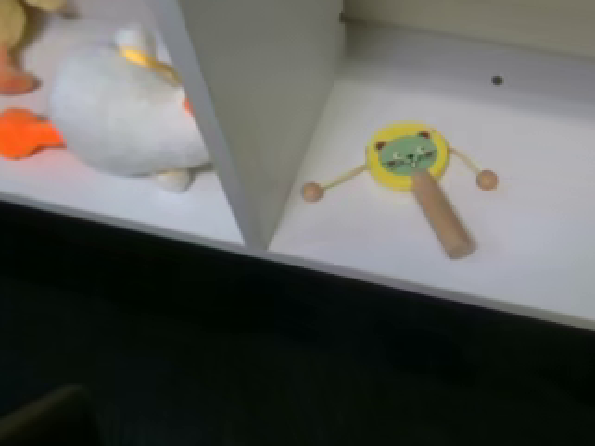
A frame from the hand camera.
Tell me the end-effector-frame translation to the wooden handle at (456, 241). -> right 3.3 centimeters, down 10.1 centimeters, forward 22.4 centimeters
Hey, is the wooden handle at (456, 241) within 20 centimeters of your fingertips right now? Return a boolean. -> false
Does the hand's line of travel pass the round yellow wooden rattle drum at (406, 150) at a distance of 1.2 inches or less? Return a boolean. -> false
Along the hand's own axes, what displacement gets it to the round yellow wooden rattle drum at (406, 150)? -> right 0.5 centimeters, down 6.9 centimeters, forward 28.0 centimeters
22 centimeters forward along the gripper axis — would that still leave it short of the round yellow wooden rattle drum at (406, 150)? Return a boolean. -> true
